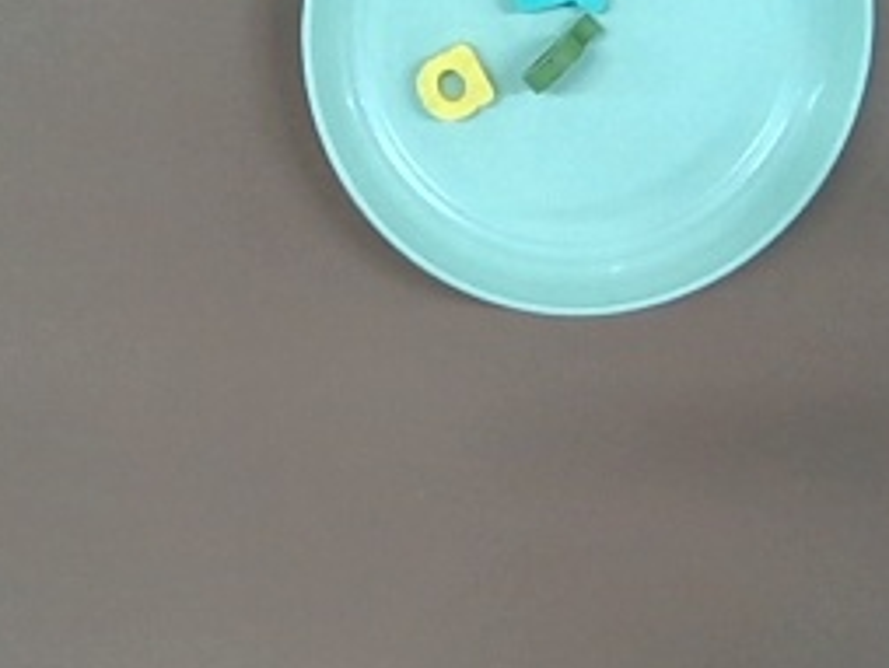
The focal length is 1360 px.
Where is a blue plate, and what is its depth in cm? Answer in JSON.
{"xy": [621, 187], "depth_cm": 51.0}
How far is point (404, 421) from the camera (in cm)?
54.8
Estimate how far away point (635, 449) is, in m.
0.55
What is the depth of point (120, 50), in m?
0.50
